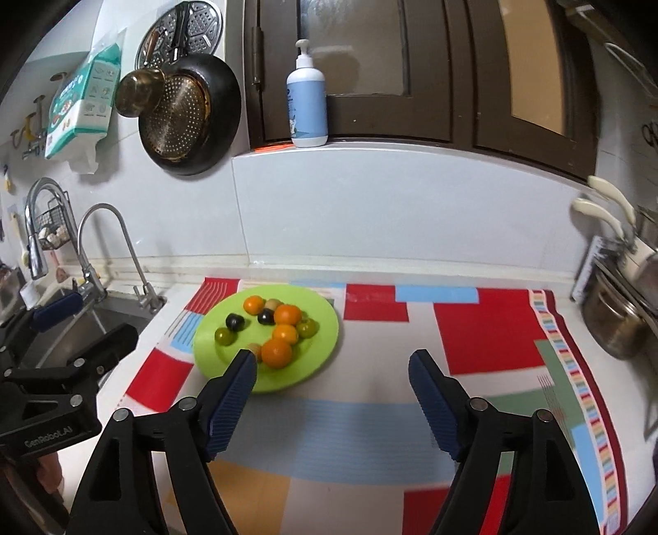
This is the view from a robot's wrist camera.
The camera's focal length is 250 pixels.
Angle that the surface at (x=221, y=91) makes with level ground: 89°
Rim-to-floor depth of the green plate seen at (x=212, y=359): 0.016 meters
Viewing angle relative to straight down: 59°
